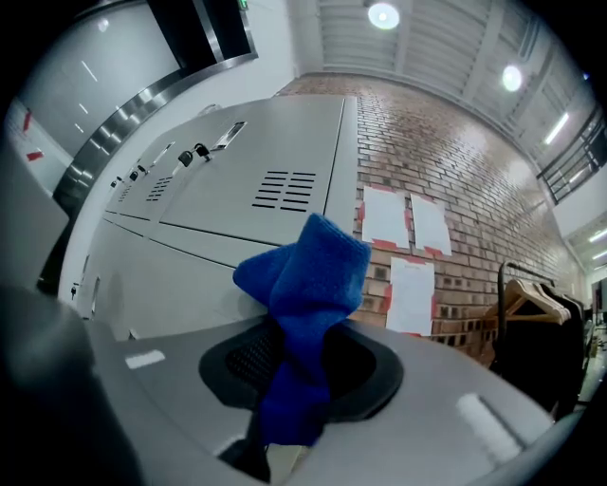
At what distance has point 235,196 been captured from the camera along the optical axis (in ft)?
0.559

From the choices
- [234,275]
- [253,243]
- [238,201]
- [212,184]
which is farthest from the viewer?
[212,184]

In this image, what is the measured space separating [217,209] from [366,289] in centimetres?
53.6

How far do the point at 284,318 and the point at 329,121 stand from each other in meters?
0.322

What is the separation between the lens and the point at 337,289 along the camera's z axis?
0.072m

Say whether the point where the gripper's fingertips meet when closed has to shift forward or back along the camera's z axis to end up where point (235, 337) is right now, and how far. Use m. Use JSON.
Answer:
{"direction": "back", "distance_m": 0.048}

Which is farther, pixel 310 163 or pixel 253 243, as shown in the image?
pixel 310 163

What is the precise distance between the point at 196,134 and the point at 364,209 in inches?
27.74

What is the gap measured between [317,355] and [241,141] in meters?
0.327

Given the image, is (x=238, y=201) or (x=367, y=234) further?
(x=367, y=234)

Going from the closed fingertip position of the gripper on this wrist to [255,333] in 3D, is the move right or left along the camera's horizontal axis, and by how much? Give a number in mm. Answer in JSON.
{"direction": "left", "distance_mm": 19}

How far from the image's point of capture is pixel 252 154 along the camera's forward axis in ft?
0.667

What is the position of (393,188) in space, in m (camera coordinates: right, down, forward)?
(0.479, -0.291, 0.676)

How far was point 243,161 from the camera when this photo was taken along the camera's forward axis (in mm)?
198

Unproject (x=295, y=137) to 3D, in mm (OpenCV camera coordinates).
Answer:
(-15, -178, 211)

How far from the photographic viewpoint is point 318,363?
0.253 ft

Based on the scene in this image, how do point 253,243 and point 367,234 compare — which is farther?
point 367,234

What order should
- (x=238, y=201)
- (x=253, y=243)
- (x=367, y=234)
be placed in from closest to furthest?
(x=253, y=243), (x=238, y=201), (x=367, y=234)

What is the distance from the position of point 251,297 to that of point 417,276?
0.643m

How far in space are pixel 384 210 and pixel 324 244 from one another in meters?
0.688

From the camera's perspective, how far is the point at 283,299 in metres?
0.081

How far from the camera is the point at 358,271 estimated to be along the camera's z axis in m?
0.073

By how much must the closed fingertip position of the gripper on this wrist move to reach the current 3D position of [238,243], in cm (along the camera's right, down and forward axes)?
(-6.2, -5.2, 3.7)

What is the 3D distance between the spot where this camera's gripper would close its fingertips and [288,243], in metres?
0.061

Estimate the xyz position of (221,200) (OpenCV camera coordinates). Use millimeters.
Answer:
(-109, -55, 170)

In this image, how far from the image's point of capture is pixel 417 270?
0.504m

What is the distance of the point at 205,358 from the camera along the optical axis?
0.041 m
